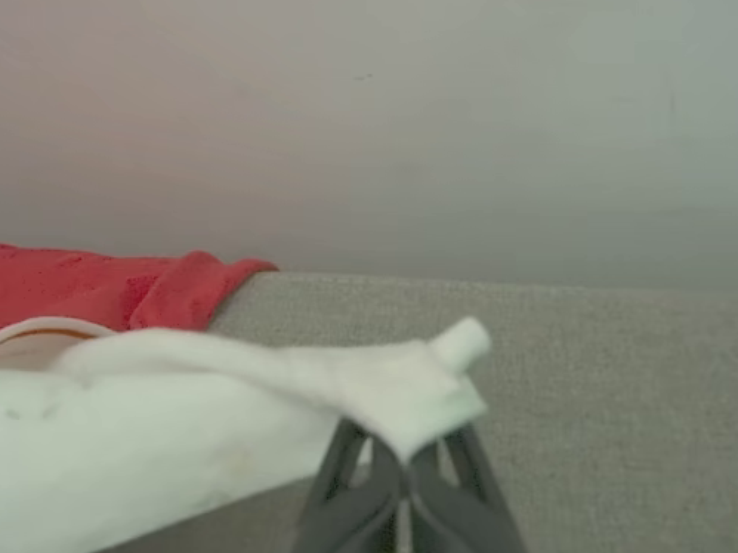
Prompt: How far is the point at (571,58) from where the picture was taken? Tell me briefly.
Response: The distance between the lens and the point at (571,58) is 386 millimeters.

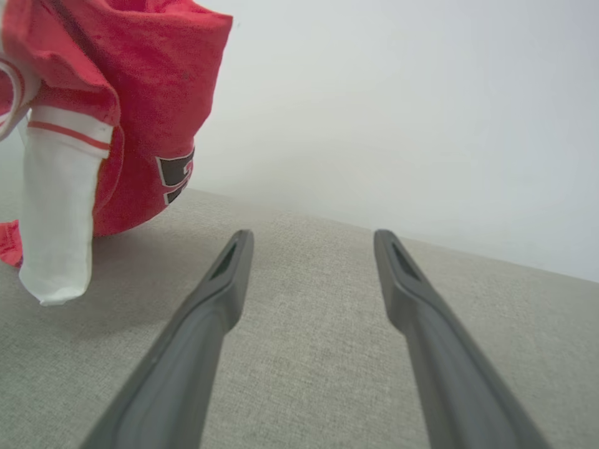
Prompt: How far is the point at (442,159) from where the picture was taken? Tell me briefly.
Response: The distance between the lens and the point at (442,159) is 528 millimeters.

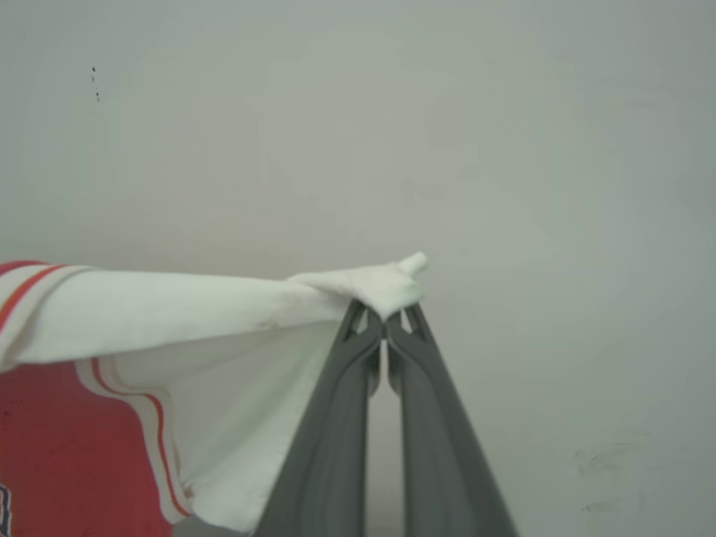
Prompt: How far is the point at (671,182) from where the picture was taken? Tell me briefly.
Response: The distance between the lens and the point at (671,182) is 345 millimeters.

